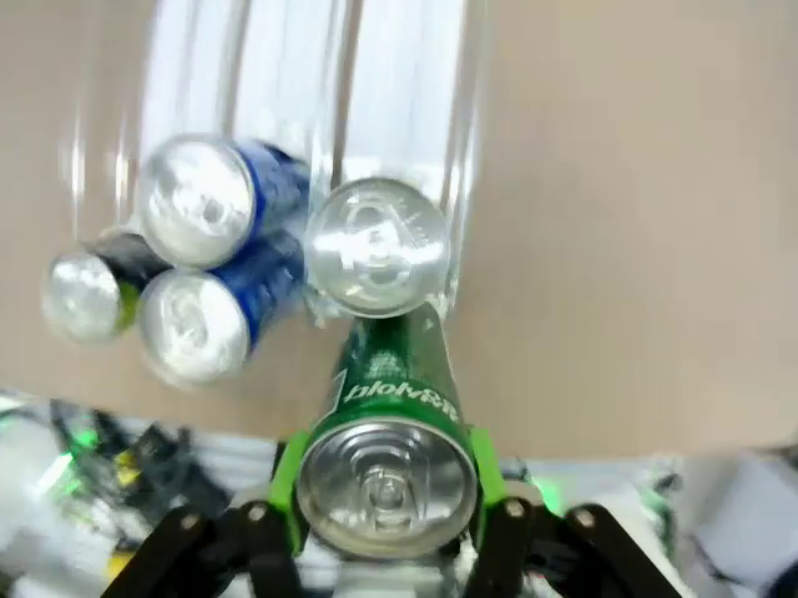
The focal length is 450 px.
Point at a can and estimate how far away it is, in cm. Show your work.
Position in the image: (387, 479)
Edge pixels: (304, 455), (463, 422)
Size in the image = √((463 - 304)² + (455 - 422)²) = 162 px
Actual size ≈ 4.2 cm
Distance = focal length · actual size / size in the image = 450 · 4.2 / 162 = 11.7 cm
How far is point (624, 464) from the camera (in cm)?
53.5
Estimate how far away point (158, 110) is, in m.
0.264
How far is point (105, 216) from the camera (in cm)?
29.2
